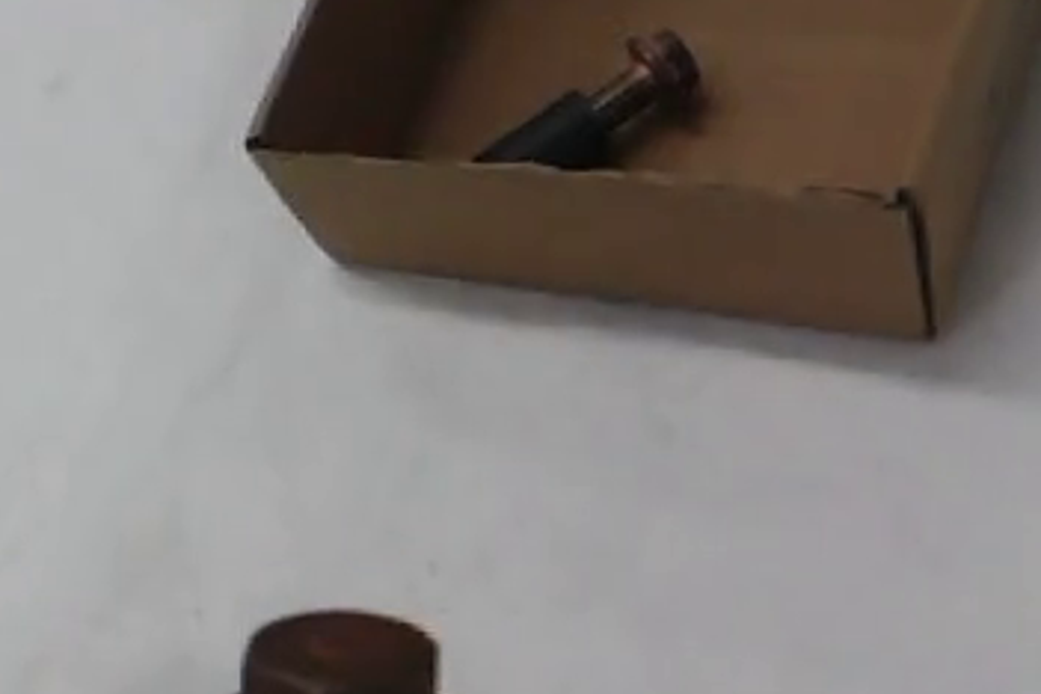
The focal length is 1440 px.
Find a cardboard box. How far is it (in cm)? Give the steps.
Pixel: (603, 238)
Edges: (298, 20), (1004, 116)
Apparent size = sqrt((1004 - 298)**2 + (116 - 20)**2) = 712 px
Physical size ~ 15.4 cm
Distance from the camera = focal length * physical size / apparent size = 1440 * 15.4 / 712 = 31.1 cm
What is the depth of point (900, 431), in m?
0.30
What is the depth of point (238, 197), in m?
0.40
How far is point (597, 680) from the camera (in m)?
0.30
